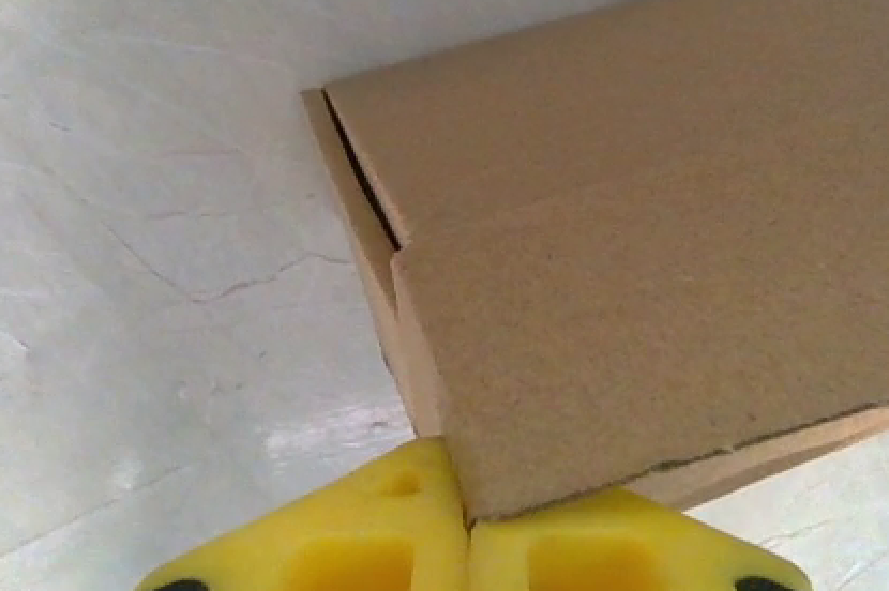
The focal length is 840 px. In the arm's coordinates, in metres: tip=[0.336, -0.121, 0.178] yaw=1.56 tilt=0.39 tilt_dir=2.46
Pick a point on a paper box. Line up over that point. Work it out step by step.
Paper box: at (757, 232)
Going straight down, the gripper lands at: (331, 212)
Gap right in the image: about 0.041 m
Gap up in the image: about 0.024 m, ignoring height (the point only appears below the landing spot because of the viewpoint)
Image right, in the arm's axes = (cos(yaw), sin(yaw)) = (cos(1.56), sin(1.56)) = (0.011, 1.000)
Image up, in the arm's axes = (-sin(yaw), cos(yaw)) = (-1.000, 0.011)
Move = gap right * image right + gap up * image up = 0.041 * (0.011, 1.000) + 0.024 * (-1.000, 0.011) = (-0.024, 0.041) m
New position = tip + move = (0.336, -0.121) + (-0.024, 0.041) = (0.312, -0.080) m
Length of the move = sqrt((-0.024)^2 + 0.041^2) = 0.048 m
Lined up before moving (within 0.02 m)? 0.048 >= 0.02, so no
